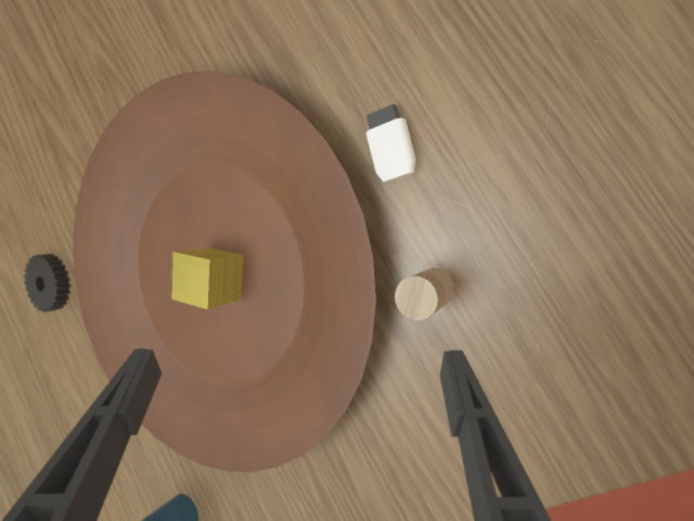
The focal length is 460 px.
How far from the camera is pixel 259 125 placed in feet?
0.910

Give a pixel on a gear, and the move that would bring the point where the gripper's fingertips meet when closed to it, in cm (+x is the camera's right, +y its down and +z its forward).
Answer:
(47, 282), offset (-24.8, -1.2, 26.1)

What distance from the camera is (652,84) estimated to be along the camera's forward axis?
197 mm

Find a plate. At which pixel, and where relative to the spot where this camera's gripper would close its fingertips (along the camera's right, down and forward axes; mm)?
[255,206], offset (-44, -66, 154)

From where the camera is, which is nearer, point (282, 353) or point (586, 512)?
point (282, 353)

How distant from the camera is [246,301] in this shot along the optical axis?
31.1 centimetres

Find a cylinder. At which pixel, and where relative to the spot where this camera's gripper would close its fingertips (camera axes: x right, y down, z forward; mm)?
(424, 293), offset (52, -16, 79)

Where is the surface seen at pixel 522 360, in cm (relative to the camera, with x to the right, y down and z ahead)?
(8.9, 5.1, 23.5)

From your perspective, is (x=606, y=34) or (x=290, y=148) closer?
(x=606, y=34)

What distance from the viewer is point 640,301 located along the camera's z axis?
208mm

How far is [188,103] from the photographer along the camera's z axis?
30.0cm

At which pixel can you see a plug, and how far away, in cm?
(390, 144), 24.6 cm

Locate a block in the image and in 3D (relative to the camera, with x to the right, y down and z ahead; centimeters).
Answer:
(207,277), at (-8.5, 1.0, 28.3)

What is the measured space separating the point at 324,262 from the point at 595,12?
0.586 feet

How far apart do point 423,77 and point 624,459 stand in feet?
0.696

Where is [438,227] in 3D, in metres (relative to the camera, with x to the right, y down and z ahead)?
(0.049, -0.018, 0.248)

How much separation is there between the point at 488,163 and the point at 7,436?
1.839ft

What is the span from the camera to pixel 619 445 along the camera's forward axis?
21.9cm

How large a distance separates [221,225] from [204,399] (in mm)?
128

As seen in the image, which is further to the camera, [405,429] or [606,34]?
[405,429]

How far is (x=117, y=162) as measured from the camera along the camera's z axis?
1.115 feet

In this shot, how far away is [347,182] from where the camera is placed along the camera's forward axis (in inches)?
9.76
